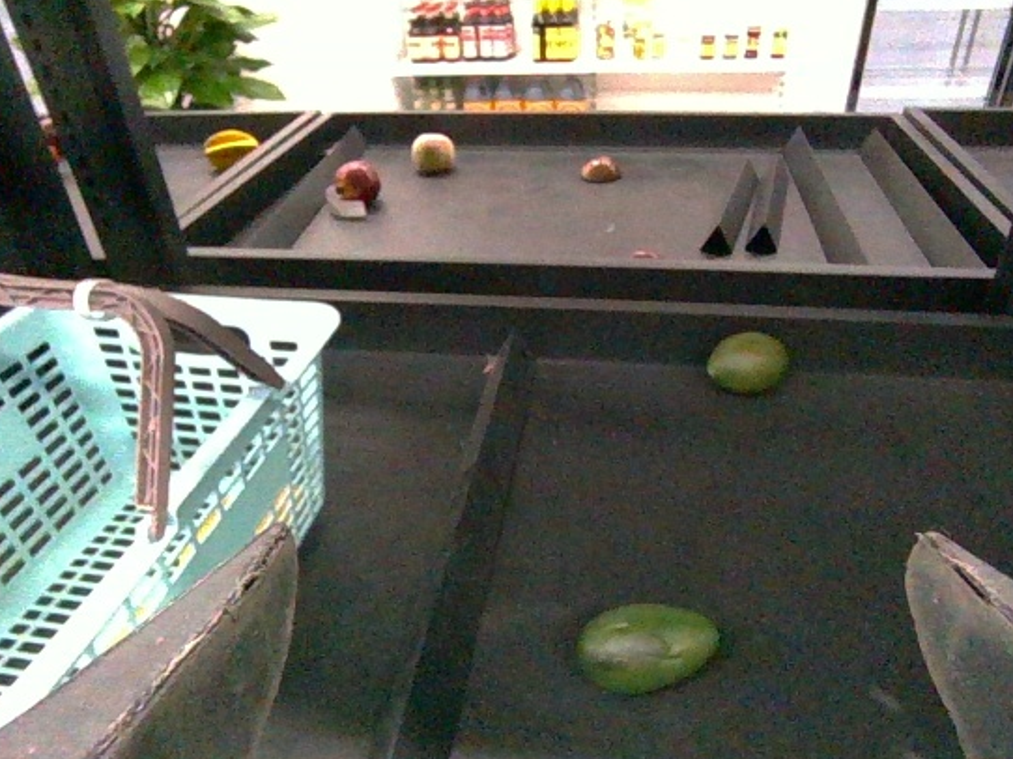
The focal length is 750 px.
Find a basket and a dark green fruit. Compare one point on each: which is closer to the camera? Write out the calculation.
Basket: pixel (57, 571), depth ≈ 63.2 cm
Dark green fruit: pixel (638, 649), depth ≈ 51.2 cm
Comparison: 51.2 < 63.2
Closer to the camera: dark green fruit
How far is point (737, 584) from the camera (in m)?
0.604
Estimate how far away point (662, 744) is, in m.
0.490
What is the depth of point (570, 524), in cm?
67.5
